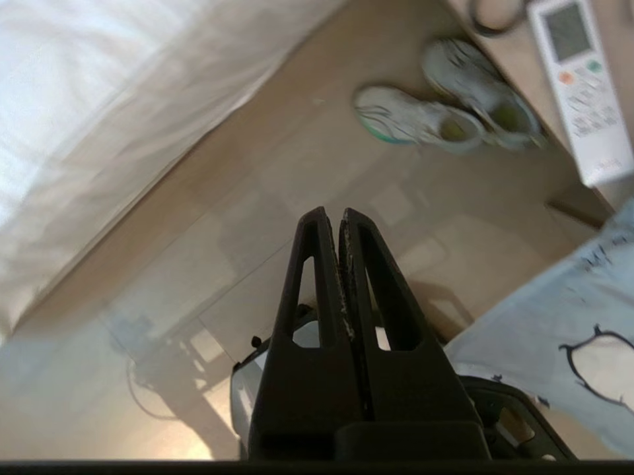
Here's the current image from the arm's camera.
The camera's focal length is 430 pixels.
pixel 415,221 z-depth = 41.8 inches
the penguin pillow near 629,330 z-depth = 16.1 inches
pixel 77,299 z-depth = 49.9 inches
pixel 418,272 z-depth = 43.3 inches
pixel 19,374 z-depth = 54.5 inches
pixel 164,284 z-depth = 47.8 inches
